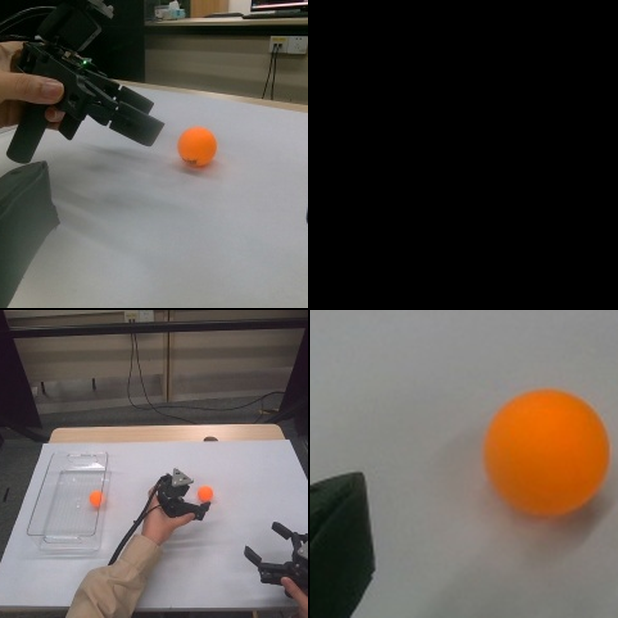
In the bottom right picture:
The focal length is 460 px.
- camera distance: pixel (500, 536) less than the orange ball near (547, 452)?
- No
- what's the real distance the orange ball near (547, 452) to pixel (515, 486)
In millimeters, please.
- About 15 mm
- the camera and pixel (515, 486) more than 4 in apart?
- Yes
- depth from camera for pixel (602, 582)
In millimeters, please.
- About 139 mm
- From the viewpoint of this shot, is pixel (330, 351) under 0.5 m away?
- Yes
